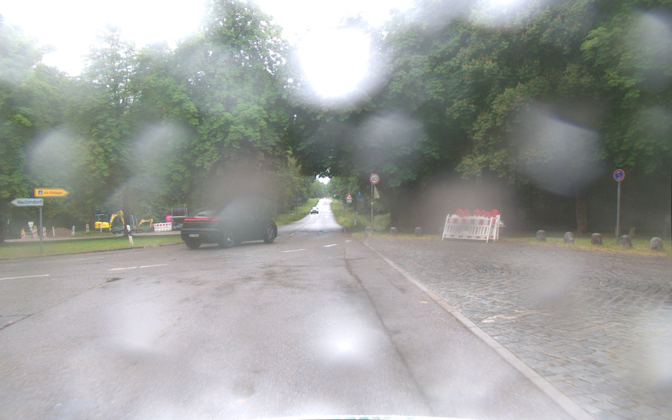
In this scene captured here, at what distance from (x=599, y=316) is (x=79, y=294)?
9295mm

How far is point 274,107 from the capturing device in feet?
121

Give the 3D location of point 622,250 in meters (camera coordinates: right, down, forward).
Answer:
(9.34, 1.37, 18.76)

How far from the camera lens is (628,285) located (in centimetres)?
1124

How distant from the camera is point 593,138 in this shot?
96.3 feet

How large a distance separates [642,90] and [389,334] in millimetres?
26384

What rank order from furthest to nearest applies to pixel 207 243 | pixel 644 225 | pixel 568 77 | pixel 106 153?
pixel 644 225 > pixel 106 153 > pixel 568 77 > pixel 207 243

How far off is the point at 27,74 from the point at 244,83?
1229 cm

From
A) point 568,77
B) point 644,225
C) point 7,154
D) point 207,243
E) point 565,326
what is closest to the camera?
point 565,326

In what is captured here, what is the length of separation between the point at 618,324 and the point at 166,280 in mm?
9270

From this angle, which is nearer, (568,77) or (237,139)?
(568,77)

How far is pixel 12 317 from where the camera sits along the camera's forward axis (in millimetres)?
8855

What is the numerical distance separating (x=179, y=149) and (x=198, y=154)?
2.05 metres

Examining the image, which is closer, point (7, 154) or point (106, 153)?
point (7, 154)

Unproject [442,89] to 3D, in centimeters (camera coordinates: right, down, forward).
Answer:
(595, -659, 3340)

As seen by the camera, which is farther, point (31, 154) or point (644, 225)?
point (644, 225)

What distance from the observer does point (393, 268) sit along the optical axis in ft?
44.6

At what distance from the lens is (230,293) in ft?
33.1

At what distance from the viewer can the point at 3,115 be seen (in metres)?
31.3

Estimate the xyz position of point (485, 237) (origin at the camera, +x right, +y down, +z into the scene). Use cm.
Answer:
(599, 121, 2347)

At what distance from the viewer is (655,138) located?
2733cm

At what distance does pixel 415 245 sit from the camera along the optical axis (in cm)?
2139

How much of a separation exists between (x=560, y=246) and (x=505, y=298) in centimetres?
1267
